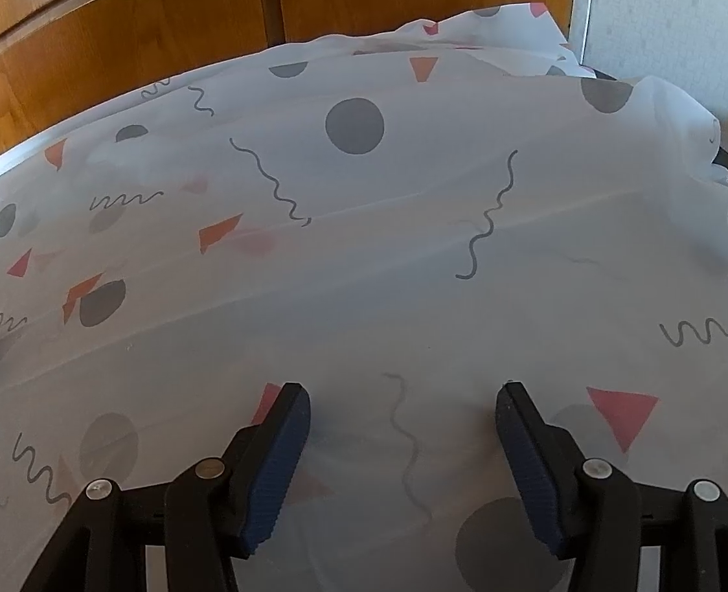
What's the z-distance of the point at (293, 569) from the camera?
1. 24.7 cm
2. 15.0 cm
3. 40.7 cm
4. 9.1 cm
4.
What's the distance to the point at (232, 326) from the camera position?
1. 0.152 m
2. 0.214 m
1.
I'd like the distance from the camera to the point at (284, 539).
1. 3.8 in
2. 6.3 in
1.
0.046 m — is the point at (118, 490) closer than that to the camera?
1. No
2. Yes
1.
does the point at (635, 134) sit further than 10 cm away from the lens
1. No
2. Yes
2.
